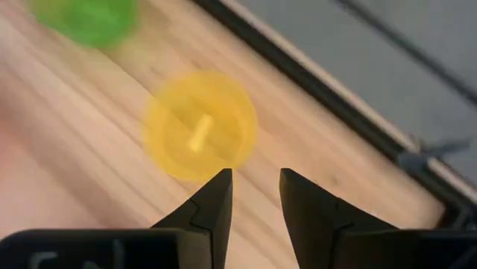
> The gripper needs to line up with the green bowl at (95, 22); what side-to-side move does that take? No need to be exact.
Left: 19 centimetres.
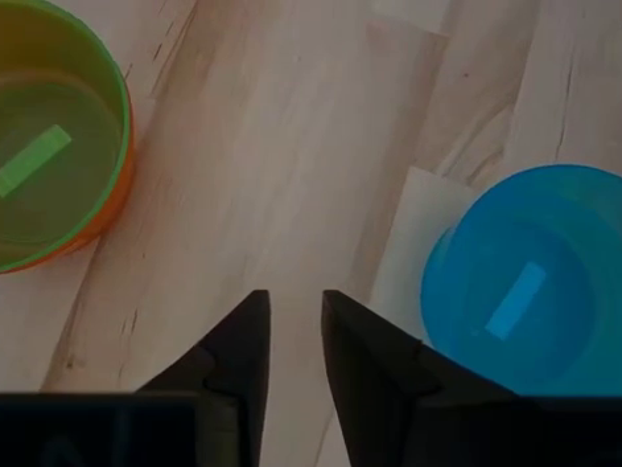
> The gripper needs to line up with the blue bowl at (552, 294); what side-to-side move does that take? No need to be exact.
Right: 15 centimetres.
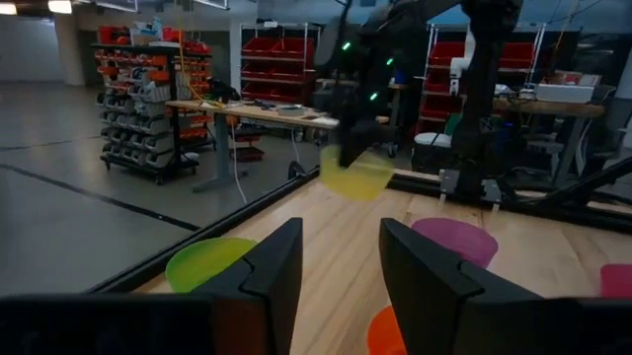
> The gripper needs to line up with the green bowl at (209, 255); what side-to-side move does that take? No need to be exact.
Left: 15 centimetres.
